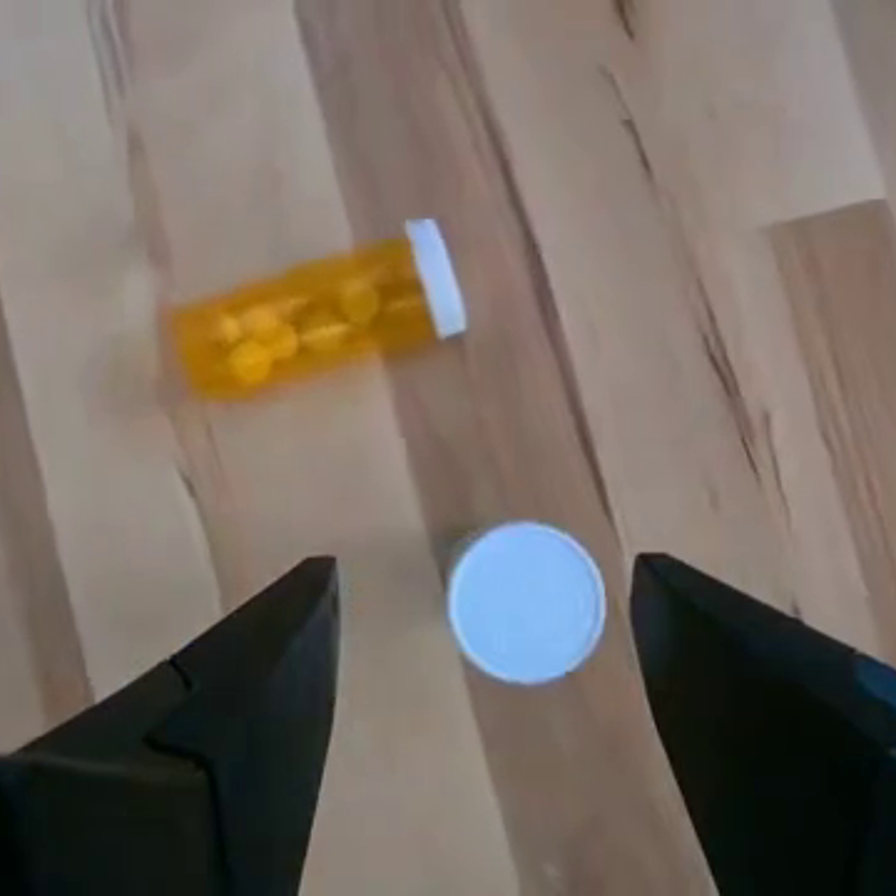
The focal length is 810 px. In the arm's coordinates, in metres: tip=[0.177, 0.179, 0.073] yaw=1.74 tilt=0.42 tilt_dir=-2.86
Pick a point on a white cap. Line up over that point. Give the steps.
White cap: pixel (528, 601)
Spot straight below the gripper: (492, 569)
Error right in the picture ≈ 0.006 m
Error up in the picture ≈ -0.005 m
Picture right, in the arm's axes = (cos(yaw), sin(yaw)) = (cos(1.74), sin(1.74)) = (-0.168, 0.986)
Picture up, in the arm's axes = (-sin(yaw), cos(yaw)) = (-0.986, -0.168)
Move = error right * picture right + error up * picture up = 0.006 * (-0.168, 0.986) + (-0.005) * (-0.986, -0.168) = (0.004, 0.007) m
Goal = tip + move = (0.177, 0.179) + (0.004, 0.007) = (0.181, 0.186) m
Length of the move = sqrt(0.004^2 + 0.007^2) = 0.008 m
Lined up to begin with (within 0.02 m)? 0.008 < 0.02, so yes
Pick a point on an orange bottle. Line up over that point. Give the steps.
Orange bottle: pixel (319, 314)
Spot straight below the gripper: (492, 569)
Error right in the picture ≈ -0.037 m
Error up in the picture ≈ 0.054 m
Picture right, in the arm's axes = (cos(yaw), sin(yaw)) = (cos(1.74), sin(1.74)) = (-0.168, 0.986)
Picture up, in the arm's axes = (-sin(yaw), cos(yaw)) = (-0.986, -0.168)
Move = error right * picture right + error up * picture up = -0.037 * (-0.168, 0.986) + 0.054 * (-0.986, -0.168) = (-0.047, -0.046) m
Goal = tip + move = (0.177, 0.179) + (-0.047, -0.046) = (0.130, 0.133) m
Length of the move = sqrt((-0.047)^2 + (-0.046)^2) = 0.066 m
Lined up to begin with (within 0.02 m)? 0.066 >= 0.02, so no
